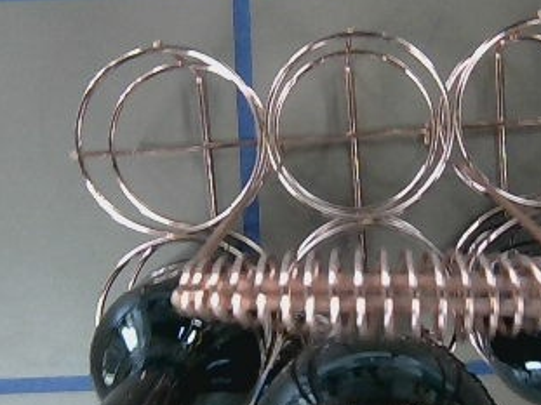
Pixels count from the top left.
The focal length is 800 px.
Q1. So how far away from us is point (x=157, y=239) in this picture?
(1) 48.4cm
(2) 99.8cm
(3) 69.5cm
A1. (1) 48.4cm

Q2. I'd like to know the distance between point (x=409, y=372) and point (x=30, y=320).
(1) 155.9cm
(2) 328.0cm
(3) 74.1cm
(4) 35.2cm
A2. (4) 35.2cm

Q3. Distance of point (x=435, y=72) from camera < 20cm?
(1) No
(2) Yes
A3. (1) No

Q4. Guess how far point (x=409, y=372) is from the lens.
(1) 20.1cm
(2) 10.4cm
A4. (1) 20.1cm

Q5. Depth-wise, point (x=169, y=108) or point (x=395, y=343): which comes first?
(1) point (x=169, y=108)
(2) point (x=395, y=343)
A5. (2) point (x=395, y=343)

